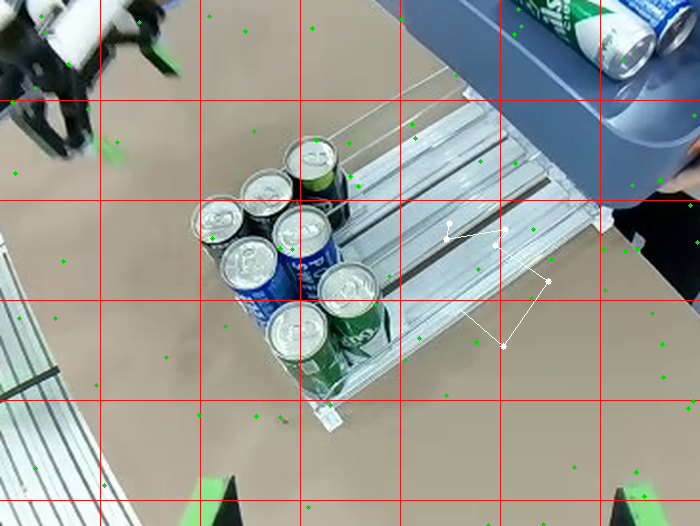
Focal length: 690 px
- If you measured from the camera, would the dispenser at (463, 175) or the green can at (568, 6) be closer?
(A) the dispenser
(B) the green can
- B
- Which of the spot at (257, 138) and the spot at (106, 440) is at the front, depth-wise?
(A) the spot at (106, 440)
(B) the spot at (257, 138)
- A
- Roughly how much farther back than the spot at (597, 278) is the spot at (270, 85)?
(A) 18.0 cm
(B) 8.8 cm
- A
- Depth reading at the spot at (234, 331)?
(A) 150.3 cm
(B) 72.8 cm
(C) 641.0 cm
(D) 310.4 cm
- B
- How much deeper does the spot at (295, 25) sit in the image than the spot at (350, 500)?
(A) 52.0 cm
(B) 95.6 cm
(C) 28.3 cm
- C
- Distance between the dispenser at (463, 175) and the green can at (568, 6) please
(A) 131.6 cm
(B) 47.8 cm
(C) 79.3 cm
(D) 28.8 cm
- D
